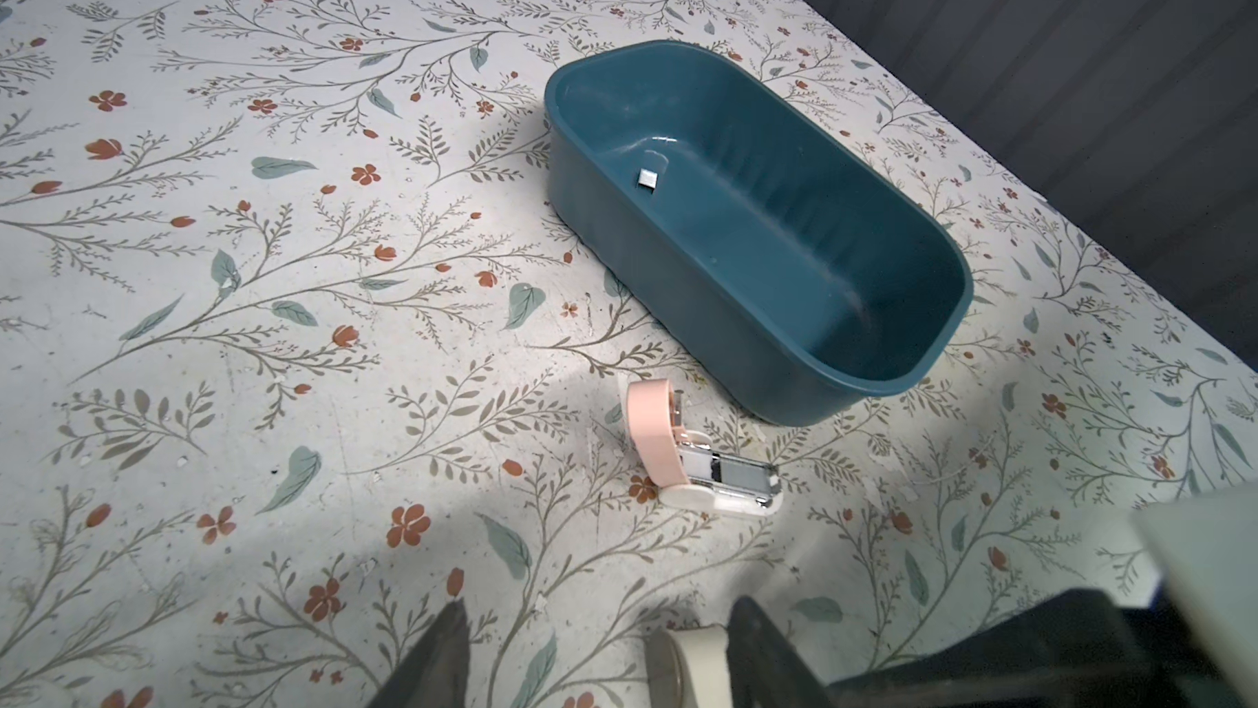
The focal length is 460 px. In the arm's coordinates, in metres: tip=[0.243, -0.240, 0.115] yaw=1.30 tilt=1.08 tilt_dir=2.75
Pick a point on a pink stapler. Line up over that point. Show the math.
Pink stapler: at (709, 482)
Where the gripper would land: (536, 663)
Error right in the image ≈ 0.072 m
Error up in the image ≈ 0.065 m
Image right, in the arm's axes = (cos(yaw), sin(yaw)) = (cos(1.30), sin(1.30)) = (0.267, 0.964)
Image up, in the arm's axes = (-sin(yaw), cos(yaw)) = (-0.964, 0.267)
Move = error right × image right + error up × image up = 0.072 × (0.267, 0.964) + 0.065 × (-0.964, 0.267) = (-0.043, 0.087) m
New position = tip + move = (0.243, -0.240) + (-0.043, 0.087) = (0.200, -0.153) m
Length of the move = √((-0.043)² + 0.087²) = 0.097 m
Already lined up (within 0.02 m)? 0.097 ≥ 0.02, so no
